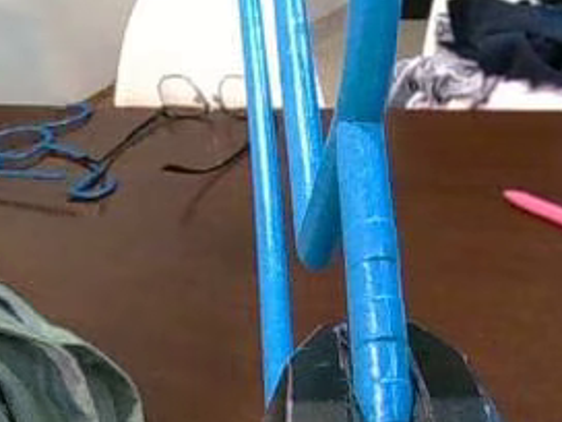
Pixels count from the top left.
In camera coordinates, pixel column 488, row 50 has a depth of 939 millimeters.
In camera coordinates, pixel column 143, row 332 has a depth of 493 millimeters.
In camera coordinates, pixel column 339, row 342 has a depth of 99 millimeters.
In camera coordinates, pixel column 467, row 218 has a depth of 528 millimeters.
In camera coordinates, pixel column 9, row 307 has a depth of 373 millimeters.
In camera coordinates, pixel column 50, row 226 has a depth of 661 millimeters.
